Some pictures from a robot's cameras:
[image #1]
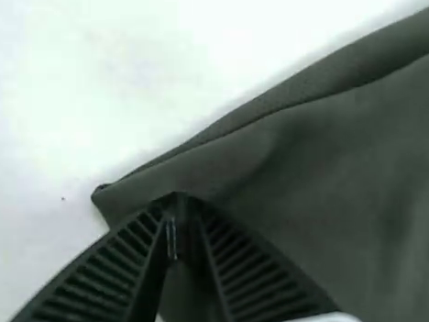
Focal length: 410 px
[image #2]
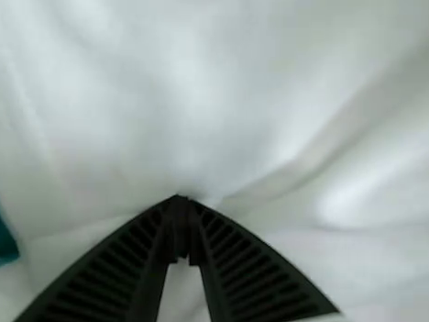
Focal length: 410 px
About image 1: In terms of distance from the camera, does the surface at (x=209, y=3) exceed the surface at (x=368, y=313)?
no
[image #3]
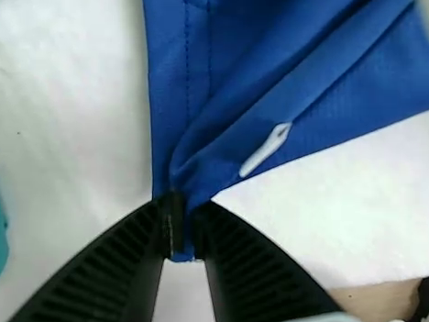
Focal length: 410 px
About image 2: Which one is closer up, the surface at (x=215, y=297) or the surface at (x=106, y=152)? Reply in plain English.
The surface at (x=215, y=297) is nearer.
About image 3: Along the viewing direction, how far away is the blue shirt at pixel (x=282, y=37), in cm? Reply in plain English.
13.2 cm from the camera.
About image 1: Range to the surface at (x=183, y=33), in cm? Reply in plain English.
Around 12.2 cm.
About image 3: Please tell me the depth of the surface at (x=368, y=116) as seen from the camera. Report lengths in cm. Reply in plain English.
The surface at (x=368, y=116) sits about 14.4 cm away.
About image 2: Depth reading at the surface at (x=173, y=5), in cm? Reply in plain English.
10.3 cm, roughly.
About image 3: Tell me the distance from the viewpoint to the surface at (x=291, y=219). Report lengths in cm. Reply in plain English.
It's 16.9 cm away.
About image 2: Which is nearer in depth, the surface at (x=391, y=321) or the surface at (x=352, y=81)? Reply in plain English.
The surface at (x=352, y=81) is in front.
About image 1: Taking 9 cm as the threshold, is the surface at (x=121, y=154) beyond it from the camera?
yes
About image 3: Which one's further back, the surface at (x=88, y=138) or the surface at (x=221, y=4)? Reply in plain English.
It's the surface at (x=88, y=138).
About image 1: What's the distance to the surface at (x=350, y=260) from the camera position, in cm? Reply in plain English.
It's 14.0 cm away.
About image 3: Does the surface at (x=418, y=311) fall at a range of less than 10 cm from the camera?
no
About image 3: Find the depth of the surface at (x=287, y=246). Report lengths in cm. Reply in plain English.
Its depth is about 17.4 cm.
